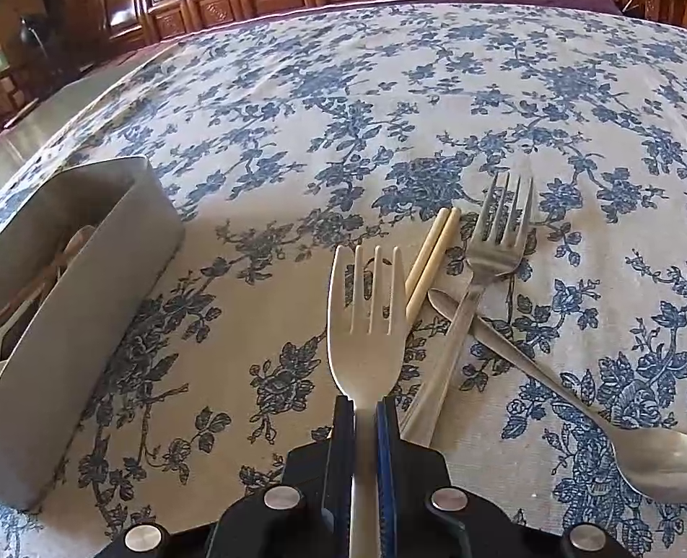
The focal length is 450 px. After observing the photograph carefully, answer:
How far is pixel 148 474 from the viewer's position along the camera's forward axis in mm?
161

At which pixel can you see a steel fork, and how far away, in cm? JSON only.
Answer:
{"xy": [493, 249], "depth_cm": 20.2}

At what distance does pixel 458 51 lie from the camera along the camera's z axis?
393 millimetres

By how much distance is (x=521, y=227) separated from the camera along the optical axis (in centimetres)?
20.5

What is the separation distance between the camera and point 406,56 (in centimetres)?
40.0

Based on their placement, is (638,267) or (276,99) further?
(276,99)

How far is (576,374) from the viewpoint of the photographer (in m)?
0.152

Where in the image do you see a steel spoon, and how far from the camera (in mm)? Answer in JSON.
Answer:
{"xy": [649, 451], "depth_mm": 121}

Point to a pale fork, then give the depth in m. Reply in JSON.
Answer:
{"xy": [365, 314], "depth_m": 0.150}

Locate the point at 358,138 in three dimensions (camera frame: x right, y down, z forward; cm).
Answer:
(1.0, -9.8, 30.1)

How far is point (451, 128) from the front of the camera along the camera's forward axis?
288 mm

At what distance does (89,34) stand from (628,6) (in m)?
1.970

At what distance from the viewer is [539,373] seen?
0.513 feet

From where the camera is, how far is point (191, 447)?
6.55 inches

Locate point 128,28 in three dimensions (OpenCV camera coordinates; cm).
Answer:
(-86.6, -100.9, 142.7)

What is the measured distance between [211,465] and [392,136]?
9.13 inches

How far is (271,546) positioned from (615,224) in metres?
0.217

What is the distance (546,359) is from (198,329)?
16.0cm

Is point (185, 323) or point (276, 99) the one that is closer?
point (185, 323)

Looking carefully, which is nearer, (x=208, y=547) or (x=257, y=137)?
(x=208, y=547)

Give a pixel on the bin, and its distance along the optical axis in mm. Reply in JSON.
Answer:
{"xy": [79, 292], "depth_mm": 186}
